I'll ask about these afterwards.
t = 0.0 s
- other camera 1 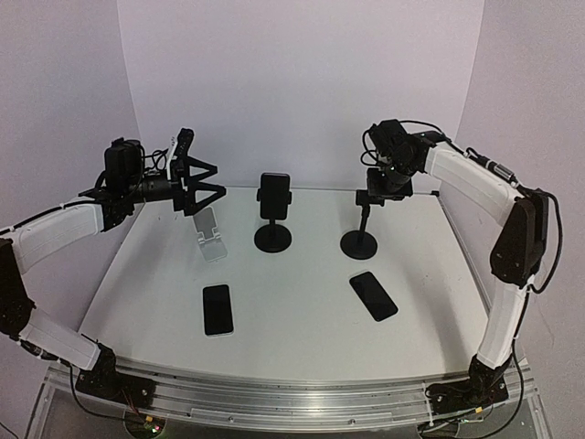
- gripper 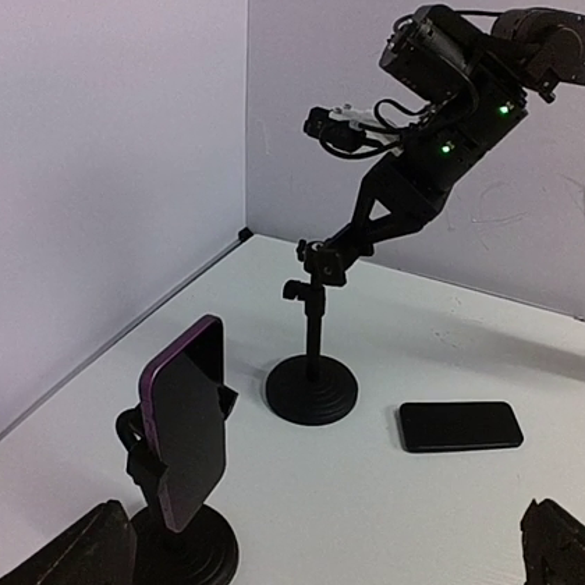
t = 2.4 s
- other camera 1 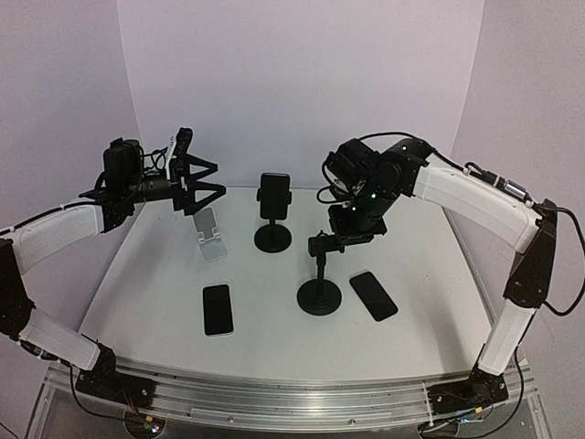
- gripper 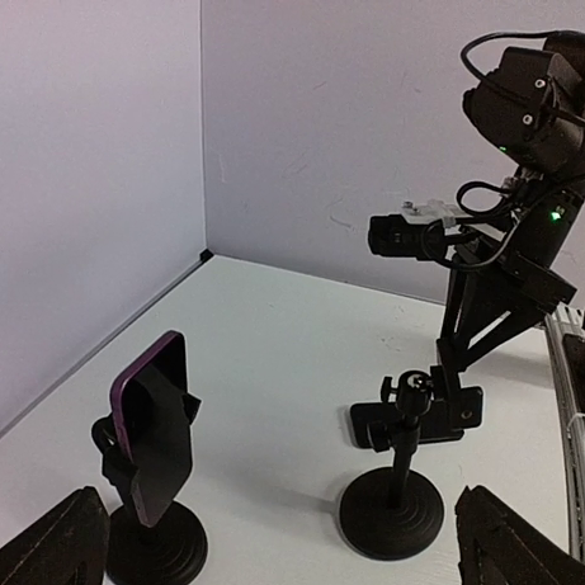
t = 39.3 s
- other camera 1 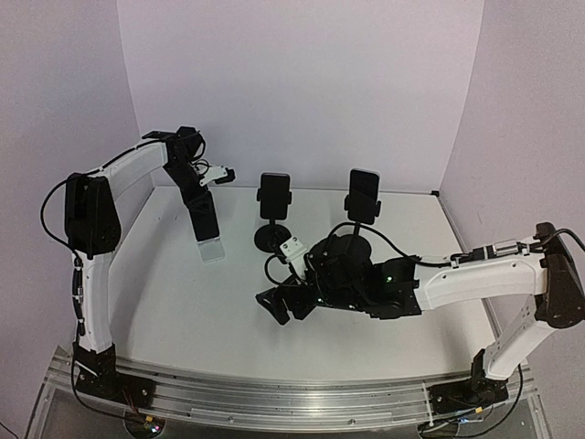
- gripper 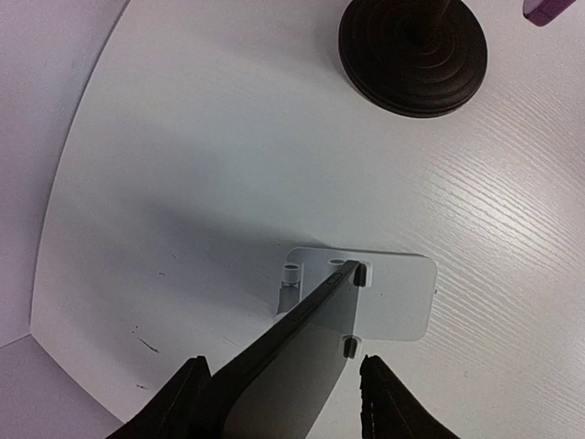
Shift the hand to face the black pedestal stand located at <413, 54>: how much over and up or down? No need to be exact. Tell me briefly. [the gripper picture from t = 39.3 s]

About 89 millimeters to the right and 108 millimeters up.

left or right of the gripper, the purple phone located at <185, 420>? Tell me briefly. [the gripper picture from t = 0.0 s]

left

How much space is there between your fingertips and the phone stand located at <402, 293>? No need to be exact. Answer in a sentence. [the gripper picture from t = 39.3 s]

It measures 142 millimeters.

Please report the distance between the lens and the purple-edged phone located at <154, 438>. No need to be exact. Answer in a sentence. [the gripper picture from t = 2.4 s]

It's about 264 millimeters away.

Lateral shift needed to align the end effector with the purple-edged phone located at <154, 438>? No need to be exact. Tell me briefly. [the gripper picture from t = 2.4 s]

Just about 82 millimeters to the left.

